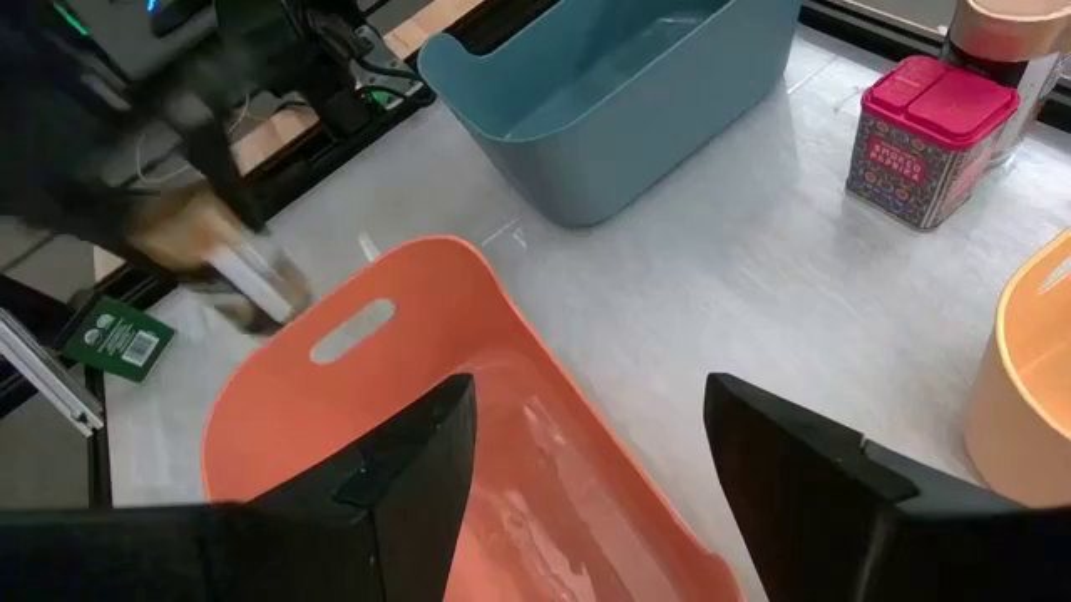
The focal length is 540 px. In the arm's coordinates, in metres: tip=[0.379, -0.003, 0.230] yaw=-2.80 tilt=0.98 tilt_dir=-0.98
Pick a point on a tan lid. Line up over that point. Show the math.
Tan lid: at (1006, 30)
Spot straight below the gripper: (695, 530)
Gap right in the picture ~ 0.193 m
Gap up in the picture ~ 0.224 m
Picture right, in the arm's axes = (cos(yaw), sin(yaw)) = (cos(-2.80), sin(-2.80)) = (-0.942, -0.335)
Picture up, in the arm's axes = (-sin(yaw), cos(yaw)) = (0.335, -0.942)
Move = gap right * picture right + gap up * picture up = 0.193 * (-0.942, -0.335) + 0.224 * (0.335, -0.942) = (-0.107, -0.276) m
Target = tip + move = (0.379, -0.003) + (-0.107, -0.276) = (0.272, -0.279) m
Length of the move = sqrt((-0.107)**2 + (-0.276)**2) = 0.296 m
Lined up to begin with (within 0.02 m)? 0.296 >= 0.02, so no
